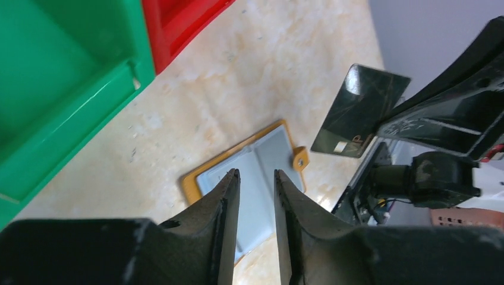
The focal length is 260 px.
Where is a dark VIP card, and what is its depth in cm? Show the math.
Position in the image: (373, 87)
Endpoints: (339, 155), (382, 70)
Size in the image = √((382 − 339)² + (155 − 70)²) = 95 px
True size ≈ 7.9 cm
Depth = focal length × true size / size in the image = 260 × 7.9 / 95 = 21.6 cm
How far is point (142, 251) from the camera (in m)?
0.035
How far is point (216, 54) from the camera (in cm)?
25.7
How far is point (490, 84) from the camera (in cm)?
18.4
